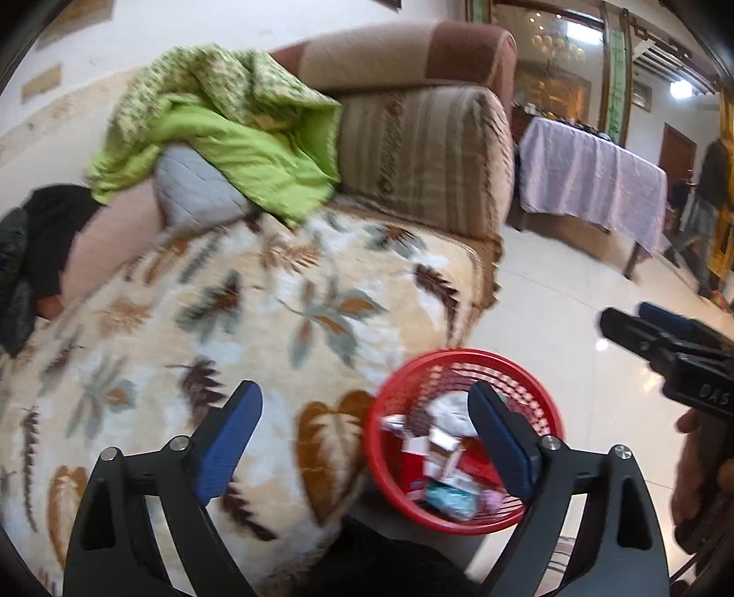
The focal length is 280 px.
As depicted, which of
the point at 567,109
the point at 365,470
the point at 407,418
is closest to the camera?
the point at 365,470

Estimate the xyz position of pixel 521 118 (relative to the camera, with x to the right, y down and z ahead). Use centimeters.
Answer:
(144.6, -173.1, 188.9)

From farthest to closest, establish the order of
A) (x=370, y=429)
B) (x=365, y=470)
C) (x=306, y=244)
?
(x=306, y=244), (x=365, y=470), (x=370, y=429)

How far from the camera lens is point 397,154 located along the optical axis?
58.5cm

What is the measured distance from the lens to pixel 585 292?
1126mm

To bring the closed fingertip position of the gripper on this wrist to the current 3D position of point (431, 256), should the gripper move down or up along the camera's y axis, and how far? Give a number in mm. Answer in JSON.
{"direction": "up", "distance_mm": 124}

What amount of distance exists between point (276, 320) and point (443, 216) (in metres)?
0.401

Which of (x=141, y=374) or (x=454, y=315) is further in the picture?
(x=454, y=315)

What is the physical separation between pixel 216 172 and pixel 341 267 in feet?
1.501

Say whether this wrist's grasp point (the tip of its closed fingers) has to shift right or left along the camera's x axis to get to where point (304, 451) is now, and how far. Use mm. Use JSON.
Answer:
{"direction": "left", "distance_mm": 58}

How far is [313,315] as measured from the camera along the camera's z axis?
0.374 metres

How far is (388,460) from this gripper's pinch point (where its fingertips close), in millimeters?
172

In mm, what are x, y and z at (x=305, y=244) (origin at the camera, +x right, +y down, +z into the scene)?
(-118, -118, 534)

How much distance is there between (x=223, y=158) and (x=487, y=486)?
2.732 ft

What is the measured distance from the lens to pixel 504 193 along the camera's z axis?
0.505 m

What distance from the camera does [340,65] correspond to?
1.859 feet

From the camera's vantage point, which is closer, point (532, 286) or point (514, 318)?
point (514, 318)

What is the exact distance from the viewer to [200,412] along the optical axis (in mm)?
251

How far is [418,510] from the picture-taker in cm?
18.1

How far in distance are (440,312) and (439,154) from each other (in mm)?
346

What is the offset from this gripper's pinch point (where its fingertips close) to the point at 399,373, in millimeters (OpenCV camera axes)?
(36, 36, 159)

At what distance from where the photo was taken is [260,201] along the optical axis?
0.618 meters

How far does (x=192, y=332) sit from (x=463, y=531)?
15.75 inches

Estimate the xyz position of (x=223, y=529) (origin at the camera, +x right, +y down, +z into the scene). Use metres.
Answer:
(-0.127, 0.199, 0.168)

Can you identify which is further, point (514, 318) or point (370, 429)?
point (514, 318)

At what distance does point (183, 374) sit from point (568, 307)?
1.368m

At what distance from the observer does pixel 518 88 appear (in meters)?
2.035
